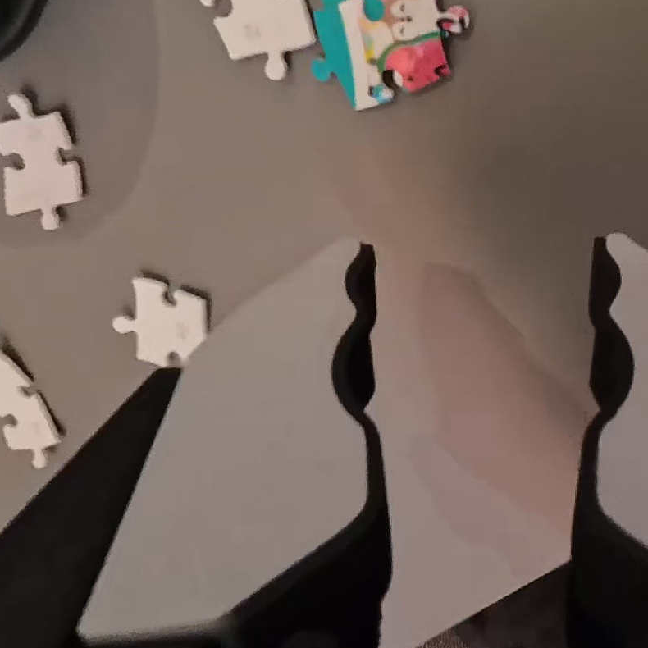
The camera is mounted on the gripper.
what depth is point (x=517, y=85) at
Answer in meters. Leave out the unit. 0.148
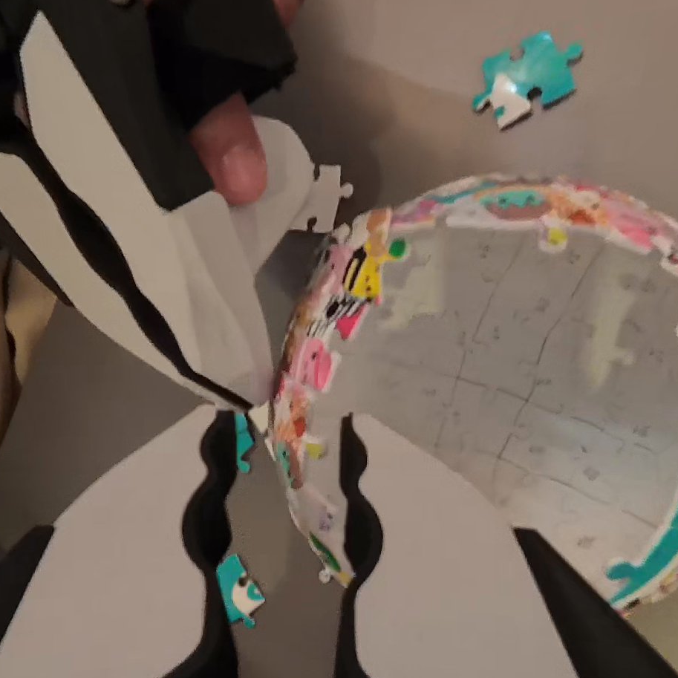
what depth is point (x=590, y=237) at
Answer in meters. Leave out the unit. 0.137
